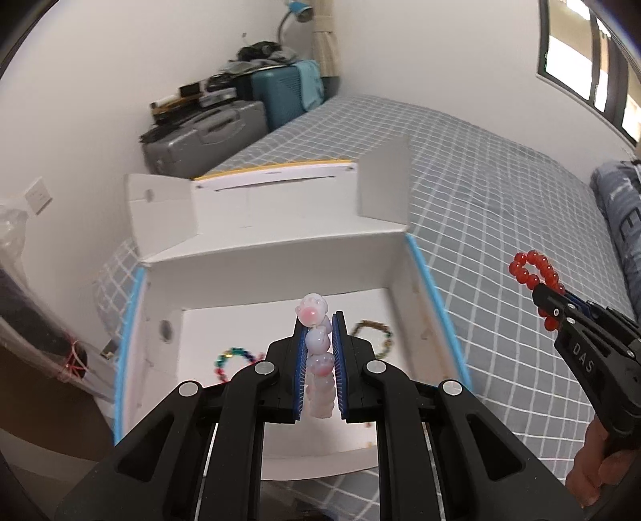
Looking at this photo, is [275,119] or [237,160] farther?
[275,119]

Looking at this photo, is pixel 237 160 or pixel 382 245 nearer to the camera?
pixel 382 245

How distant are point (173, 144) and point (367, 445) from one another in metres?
0.811

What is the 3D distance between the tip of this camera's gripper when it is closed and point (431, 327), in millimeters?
158

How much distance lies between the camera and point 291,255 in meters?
0.282

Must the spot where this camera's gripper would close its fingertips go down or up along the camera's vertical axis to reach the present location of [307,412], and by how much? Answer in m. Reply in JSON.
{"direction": "down", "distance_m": 0.142}

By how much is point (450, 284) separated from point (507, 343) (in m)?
0.144

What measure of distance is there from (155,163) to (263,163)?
0.380 metres

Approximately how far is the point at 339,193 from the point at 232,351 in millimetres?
350

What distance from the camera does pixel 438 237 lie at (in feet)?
1.477

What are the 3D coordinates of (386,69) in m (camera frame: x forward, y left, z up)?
(0.866, -0.321, 0.916)

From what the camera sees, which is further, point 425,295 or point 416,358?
point 416,358

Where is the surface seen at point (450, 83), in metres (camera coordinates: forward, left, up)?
(0.761, -0.584, 0.800)

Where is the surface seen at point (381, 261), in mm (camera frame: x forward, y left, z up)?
(312, -81, 3)

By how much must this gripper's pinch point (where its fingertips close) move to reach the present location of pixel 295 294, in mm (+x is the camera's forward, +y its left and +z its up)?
(216, 32, -9)

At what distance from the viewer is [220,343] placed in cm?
31.3

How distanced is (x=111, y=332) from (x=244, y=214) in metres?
0.368

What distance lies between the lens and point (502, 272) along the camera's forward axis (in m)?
0.388

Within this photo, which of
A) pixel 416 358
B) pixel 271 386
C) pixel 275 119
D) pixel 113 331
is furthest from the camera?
pixel 275 119

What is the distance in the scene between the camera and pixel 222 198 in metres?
0.454

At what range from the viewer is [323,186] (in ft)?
1.551

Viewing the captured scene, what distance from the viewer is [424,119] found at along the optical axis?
840 millimetres

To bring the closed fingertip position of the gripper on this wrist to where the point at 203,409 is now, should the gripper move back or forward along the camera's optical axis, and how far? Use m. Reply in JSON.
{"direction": "back", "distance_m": 0.072}

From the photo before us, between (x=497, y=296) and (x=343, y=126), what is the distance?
0.782 m

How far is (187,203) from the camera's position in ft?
1.359

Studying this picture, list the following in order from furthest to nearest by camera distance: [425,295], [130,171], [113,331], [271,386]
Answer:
[130,171], [113,331], [425,295], [271,386]

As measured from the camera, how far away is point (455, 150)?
727mm
